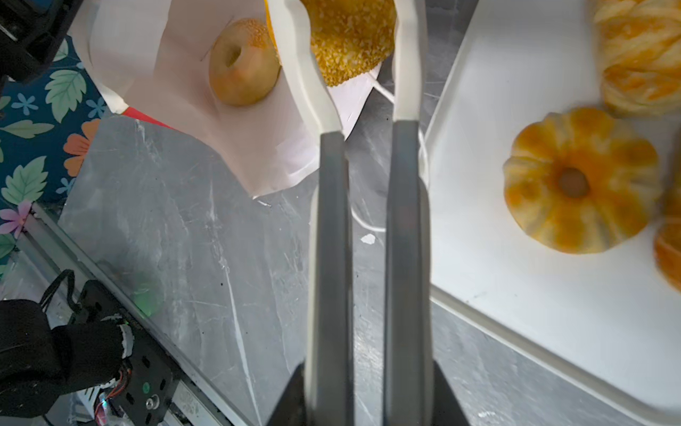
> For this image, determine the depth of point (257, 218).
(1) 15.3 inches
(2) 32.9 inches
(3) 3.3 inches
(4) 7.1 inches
(1)
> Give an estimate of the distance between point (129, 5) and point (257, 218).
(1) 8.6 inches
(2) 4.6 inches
(1)
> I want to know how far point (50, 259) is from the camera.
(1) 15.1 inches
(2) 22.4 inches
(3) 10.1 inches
(2)
